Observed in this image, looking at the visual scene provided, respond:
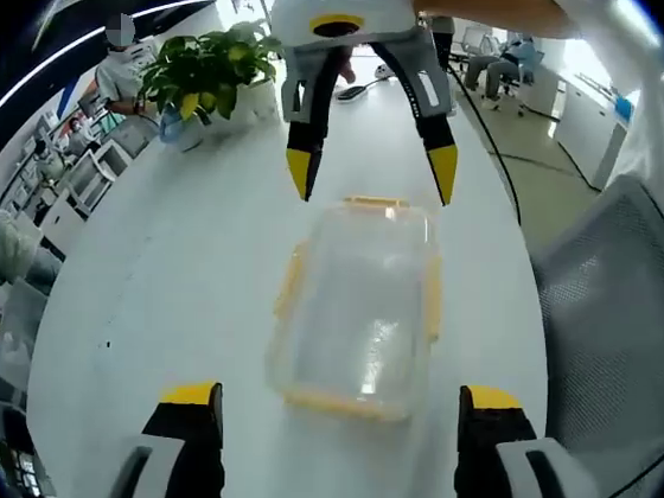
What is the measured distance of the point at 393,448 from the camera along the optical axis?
0.530ft

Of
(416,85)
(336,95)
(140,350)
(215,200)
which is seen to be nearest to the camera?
(416,85)

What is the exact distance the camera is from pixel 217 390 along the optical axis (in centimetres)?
8.9

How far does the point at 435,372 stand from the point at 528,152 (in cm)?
235.1

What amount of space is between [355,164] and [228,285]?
0.272m

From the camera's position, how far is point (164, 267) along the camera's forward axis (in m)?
0.343

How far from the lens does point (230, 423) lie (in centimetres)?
19.3

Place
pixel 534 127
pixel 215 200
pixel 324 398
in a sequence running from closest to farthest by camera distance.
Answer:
1. pixel 324 398
2. pixel 215 200
3. pixel 534 127

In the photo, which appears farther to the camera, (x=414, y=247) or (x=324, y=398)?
(x=414, y=247)

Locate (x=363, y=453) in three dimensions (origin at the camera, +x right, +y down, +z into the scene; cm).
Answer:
(2.5, 17.7, 16.3)

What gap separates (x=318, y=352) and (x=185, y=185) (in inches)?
18.90

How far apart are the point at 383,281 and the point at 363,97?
0.566 m

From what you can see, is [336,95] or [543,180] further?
[543,180]

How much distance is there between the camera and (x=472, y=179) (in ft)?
1.113

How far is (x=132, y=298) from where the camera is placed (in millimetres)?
321

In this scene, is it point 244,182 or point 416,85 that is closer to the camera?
point 416,85

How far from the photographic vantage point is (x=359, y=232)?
1.016ft

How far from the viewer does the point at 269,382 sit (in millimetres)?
217

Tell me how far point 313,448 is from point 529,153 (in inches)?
96.98

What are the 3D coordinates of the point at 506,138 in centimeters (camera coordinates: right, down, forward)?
(158.4, -107.5, 173.6)

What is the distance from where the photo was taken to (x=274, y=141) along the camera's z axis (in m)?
0.510

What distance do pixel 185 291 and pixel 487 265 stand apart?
39.2 cm

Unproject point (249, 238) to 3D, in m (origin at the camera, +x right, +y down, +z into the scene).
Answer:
(-0.115, -0.015, 0.338)
